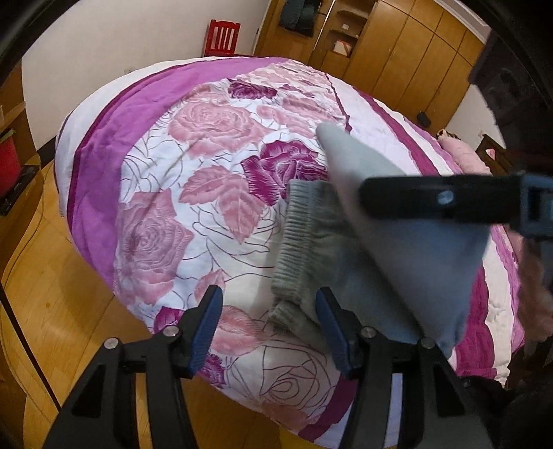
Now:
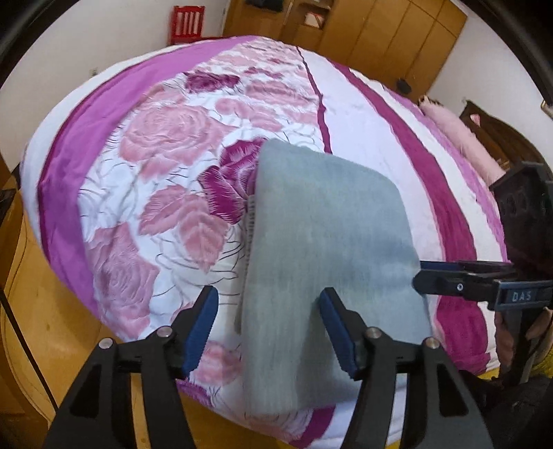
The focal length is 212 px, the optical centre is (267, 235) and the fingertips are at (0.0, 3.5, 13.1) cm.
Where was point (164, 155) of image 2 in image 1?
[211, 140]
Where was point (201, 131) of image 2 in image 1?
[245, 127]
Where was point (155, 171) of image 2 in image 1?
[201, 151]
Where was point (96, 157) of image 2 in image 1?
[146, 131]
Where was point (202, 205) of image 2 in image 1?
[243, 185]
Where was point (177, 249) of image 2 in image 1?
[214, 218]
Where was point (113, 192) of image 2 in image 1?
[158, 163]
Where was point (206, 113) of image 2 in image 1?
[248, 114]
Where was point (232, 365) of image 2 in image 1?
[254, 335]
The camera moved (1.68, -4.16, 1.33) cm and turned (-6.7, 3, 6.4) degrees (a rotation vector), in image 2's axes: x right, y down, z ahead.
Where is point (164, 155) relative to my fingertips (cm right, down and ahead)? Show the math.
Same point in image 1: (211, 140)
Lens distortion: large, but it has little effect on this depth
Corrected for the turn = (211, 140) rotated by (6.7, -3, -6.4) degrees = (182, 115)
Parallax in y = 115 - 155 = -40 px
Pixels from centre = 115 - 235 = -120 px
Depth = (focal length * move down - pixels from centre * move ahead) / parallax = (212 * (-4.16) - (-120) * 1.33) / (-40) = (-881.92 - (-159.6)) / (-40) = -722.32 / (-40) = 18.1 cm
Right of the camera: about -10.2 cm
Down from the camera: about -8.0 cm
Offset = (right, down, depth) - fingertips = (-10.2, -8.0, 18.1) - (0.0, 3.5, 13.1) = (-10.2, -11.5, 5.0) cm
Is that point where the fingertips would close? no
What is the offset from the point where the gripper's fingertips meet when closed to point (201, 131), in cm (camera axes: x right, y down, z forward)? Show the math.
Same point in image 1: (245, 127)
Lens distortion: large, but it has little effect on this depth
Corrected for the turn = (245, 127) rotated by (6.7, -3, -6.4) degrees = (217, 97)
Parallax in y = 97 - 131 = -34 px
Pixels from centre = 97 - 235 = -138 px
Depth = (focal length * move down - pixels from centre * move ahead) / parallax = (212 * (-4.16) - (-138) * 1.33) / (-34) = (-881.92 - (-183.54)) / (-34) = -698.38 / (-34) = 20.5 cm
Right of the camera: about -7.2 cm
Down from the camera: about -11.5 cm
Offset = (right, down, depth) - fingertips = (-7.2, -11.5, 20.5) - (0.0, 3.5, 13.1) = (-7.2, -15.0, 7.4) cm
Is that point where the fingertips would close? no
